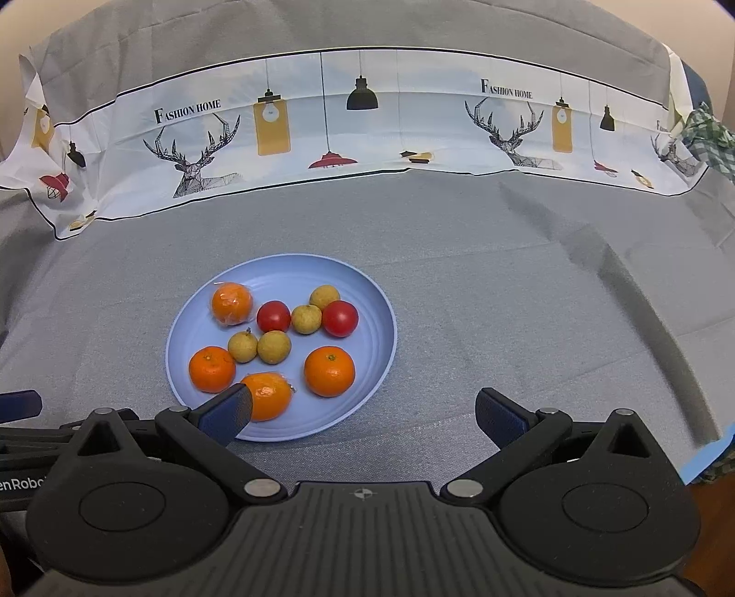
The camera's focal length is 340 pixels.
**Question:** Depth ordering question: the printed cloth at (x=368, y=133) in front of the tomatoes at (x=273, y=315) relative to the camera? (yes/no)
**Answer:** no

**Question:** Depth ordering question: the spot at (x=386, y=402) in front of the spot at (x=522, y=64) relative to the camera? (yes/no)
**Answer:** yes

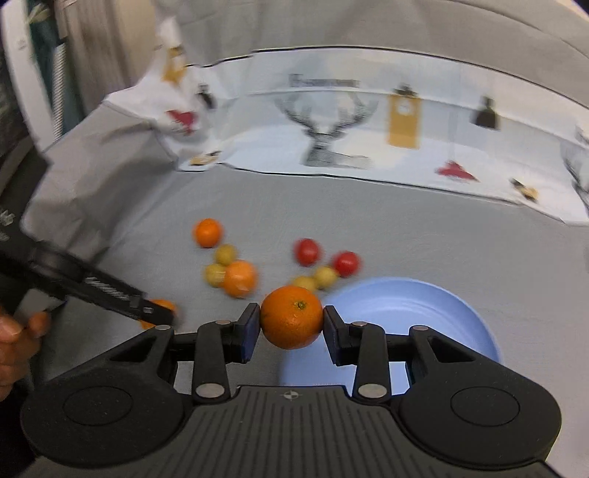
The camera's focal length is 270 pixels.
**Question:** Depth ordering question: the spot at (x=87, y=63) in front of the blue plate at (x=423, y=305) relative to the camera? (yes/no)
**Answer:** no

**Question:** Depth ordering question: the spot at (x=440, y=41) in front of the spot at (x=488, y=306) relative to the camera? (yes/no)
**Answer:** no

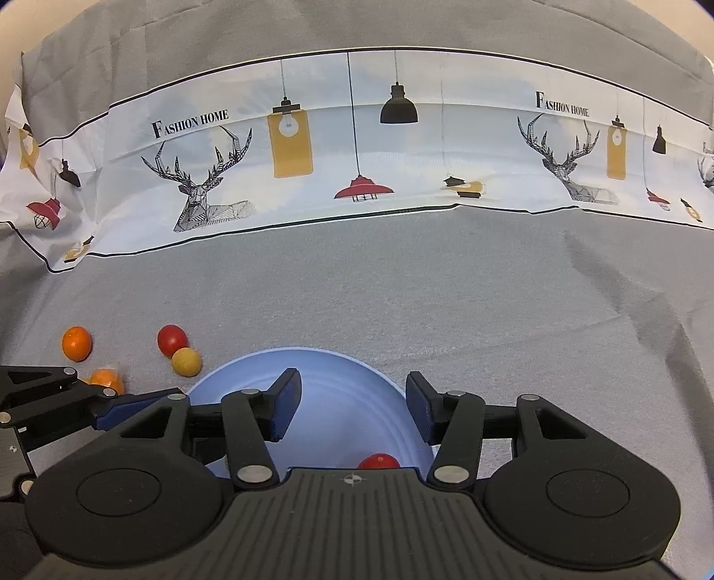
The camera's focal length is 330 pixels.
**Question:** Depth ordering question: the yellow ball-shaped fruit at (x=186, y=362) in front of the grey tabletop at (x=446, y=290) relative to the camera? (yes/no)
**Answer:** yes

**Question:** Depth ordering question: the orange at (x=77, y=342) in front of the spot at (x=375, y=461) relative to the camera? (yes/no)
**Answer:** no

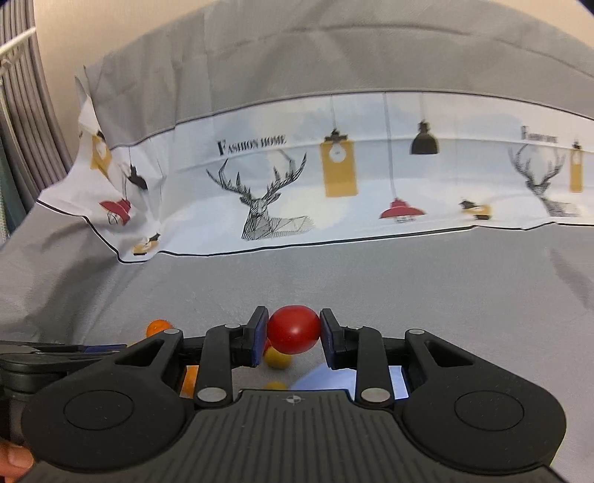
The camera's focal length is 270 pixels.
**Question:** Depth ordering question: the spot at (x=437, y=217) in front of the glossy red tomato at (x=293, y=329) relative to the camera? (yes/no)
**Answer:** no

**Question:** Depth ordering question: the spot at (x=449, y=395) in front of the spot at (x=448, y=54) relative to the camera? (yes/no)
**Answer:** yes

